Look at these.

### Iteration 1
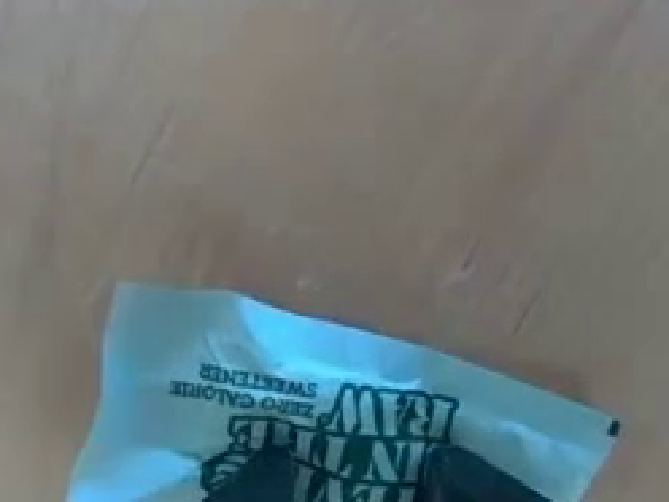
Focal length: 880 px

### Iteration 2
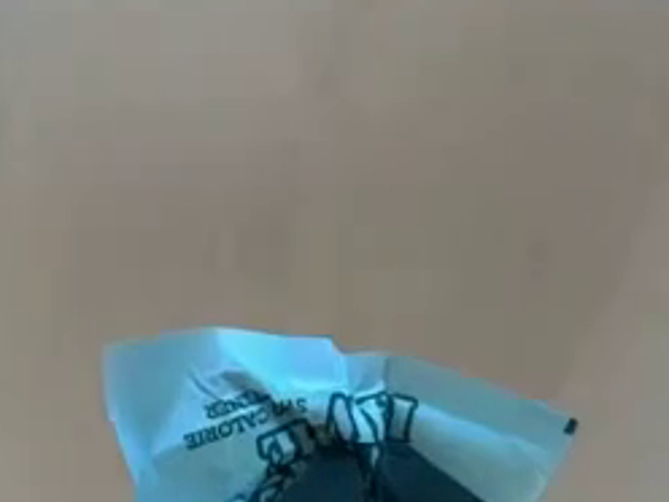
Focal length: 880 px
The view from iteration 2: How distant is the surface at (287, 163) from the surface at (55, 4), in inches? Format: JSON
{"estimate_in": 1.6}
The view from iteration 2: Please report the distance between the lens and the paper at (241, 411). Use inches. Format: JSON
{"estimate_in": 4.3}
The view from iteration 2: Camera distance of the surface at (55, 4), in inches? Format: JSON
{"estimate_in": 5.0}
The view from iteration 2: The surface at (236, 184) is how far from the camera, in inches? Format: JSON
{"estimate_in": 5.2}
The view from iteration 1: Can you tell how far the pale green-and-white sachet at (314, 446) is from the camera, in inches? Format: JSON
{"estimate_in": 4.1}
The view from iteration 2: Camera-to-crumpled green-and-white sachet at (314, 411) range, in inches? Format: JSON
{"estimate_in": 4.2}
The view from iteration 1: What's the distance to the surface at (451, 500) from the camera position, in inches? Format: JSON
{"estimate_in": 3.6}
